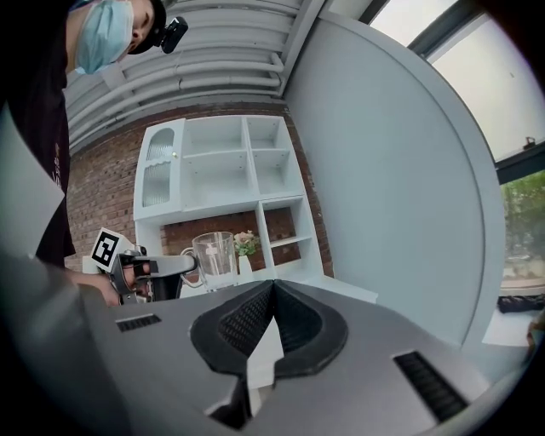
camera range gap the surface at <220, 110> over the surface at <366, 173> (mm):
429
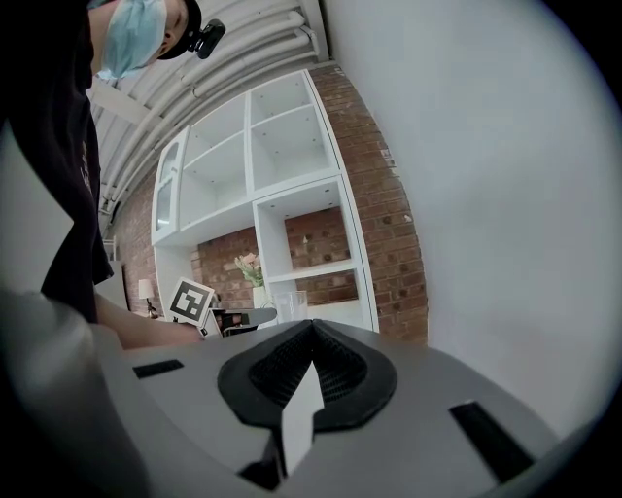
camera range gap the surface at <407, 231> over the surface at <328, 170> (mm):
238
